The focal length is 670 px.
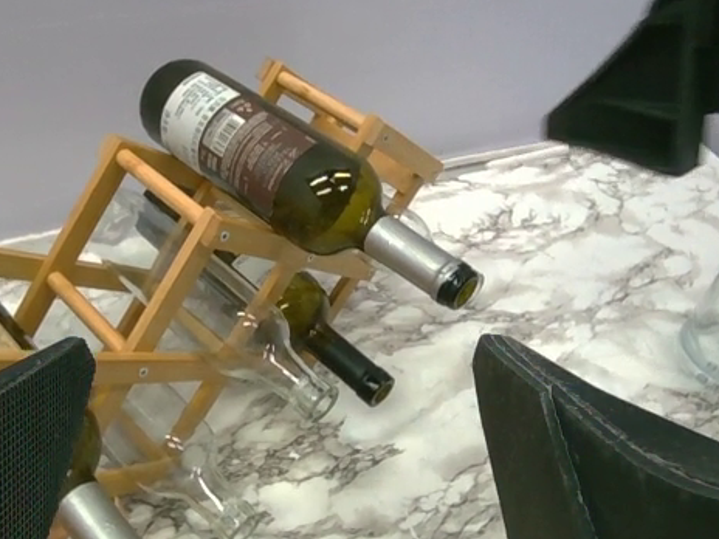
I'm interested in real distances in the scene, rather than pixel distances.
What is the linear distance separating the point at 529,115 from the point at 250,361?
1.880 ft

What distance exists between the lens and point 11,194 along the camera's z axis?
0.68m

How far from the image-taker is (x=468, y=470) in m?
0.57

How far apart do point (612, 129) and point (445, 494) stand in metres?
0.35

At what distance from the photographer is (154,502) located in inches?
20.69

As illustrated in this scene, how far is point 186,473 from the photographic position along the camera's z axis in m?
0.47

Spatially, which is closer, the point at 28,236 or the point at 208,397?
the point at 208,397

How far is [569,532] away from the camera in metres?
0.10

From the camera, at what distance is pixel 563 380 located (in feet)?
0.37

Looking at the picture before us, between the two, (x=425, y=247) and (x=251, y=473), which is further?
(x=251, y=473)

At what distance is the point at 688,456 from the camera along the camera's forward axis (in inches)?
3.26

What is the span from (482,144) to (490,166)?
0.126 feet

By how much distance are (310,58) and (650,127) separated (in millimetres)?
470

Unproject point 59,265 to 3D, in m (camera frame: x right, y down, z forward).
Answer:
(-0.217, -0.003, 0.471)

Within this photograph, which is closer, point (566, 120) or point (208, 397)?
point (566, 120)

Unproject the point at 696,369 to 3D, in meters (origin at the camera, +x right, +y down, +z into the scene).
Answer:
(0.318, 0.095, 0.656)

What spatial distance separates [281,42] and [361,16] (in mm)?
87

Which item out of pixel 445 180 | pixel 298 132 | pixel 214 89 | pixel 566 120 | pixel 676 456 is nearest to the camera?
pixel 676 456

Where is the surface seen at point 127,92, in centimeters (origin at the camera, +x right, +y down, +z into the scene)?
(-23.0, -17.6, 64.9)

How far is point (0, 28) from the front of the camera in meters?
0.56

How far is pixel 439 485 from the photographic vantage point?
555mm

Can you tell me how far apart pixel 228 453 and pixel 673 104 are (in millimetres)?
430

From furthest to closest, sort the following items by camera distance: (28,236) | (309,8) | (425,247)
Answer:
(28,236)
(309,8)
(425,247)
